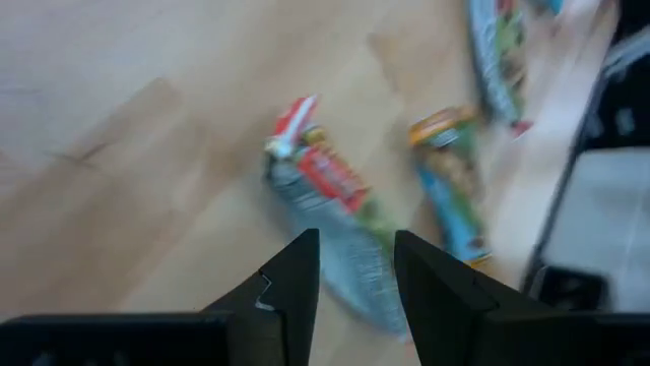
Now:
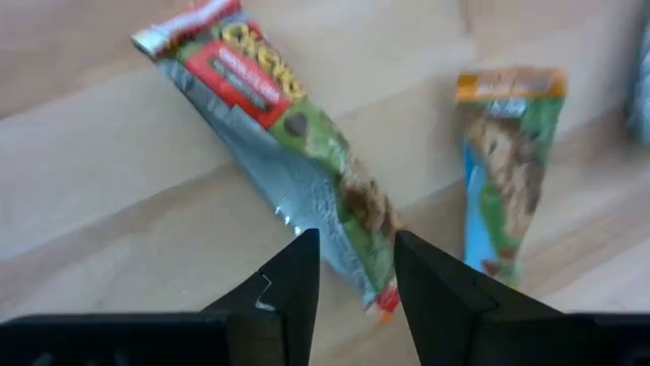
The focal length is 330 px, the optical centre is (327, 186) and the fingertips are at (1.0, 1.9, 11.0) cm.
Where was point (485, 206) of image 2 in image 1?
[460, 208]
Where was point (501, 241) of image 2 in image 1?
[475, 227]
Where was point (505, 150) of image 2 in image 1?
[456, 167]
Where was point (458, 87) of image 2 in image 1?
[411, 133]
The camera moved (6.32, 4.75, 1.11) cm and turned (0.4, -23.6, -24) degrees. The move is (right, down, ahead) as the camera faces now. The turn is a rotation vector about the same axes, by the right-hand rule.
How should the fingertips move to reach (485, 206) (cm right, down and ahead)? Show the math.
In image 1: (460, 208)
Lens distortion: small
With the camera's turn undone = (460, 208) rotated by (-0.4, 23.6, 24) degrees = (627, 320)
Parallax in x = 627 - 485 = 142 px
Pixels from centre = 627 - 327 = 300 px
Depth = (focal length * move right - pixels from centre * move ahead) / parallax = (330 * 6.32 - 300 * 1.11) / 142 = (2085.6 - 333) / 142 = 1752.6 / 142 = 12.3 cm
Right of the camera = (x - centre x) * depth / focal length = (485 - 327) * 12.3 / 330 = 5.9 cm
Down from the camera = (y - centre y) * depth / focal length = (206 - 186) * 12.3 / 330 = 0.7 cm
Offset = (right, down, depth) - fingertips = (5.9, 0.7, 12.3) - (1.0, 1.9, 11.0) = (4.9, -1.2, 1.3) cm
Between the fingers? no
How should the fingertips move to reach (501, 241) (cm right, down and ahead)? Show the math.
In image 1: (475, 227)
Lens distortion: small
With the camera's turn undone = (475, 227) rotated by (-0.4, 23.6, 24) degrees = (639, 353)
Parallax in x = 639 - 501 = 138 px
Pixels from centre = 639 - 327 = 312 px
Depth = (focal length * move right - pixels from centre * move ahead) / parallax = (330 * 6.32 - 312 * 1.11) / 138 = (2085.6 - 346.32) / 138 = 1739.28 / 138 = 12.6 cm
Right of the camera = (x - centre x) * depth / focal length = (501 - 327) * 12.6 / 330 = 6.6 cm
Down from the camera = (y - centre y) * depth / focal length = (241 - 186) * 12.6 / 330 = 2.1 cm
Offset = (right, down, depth) - fingertips = (6.6, 2.1, 12.6) - (1.0, 1.9, 11.0) = (5.6, 0.2, 1.6) cm
Between the fingers? no
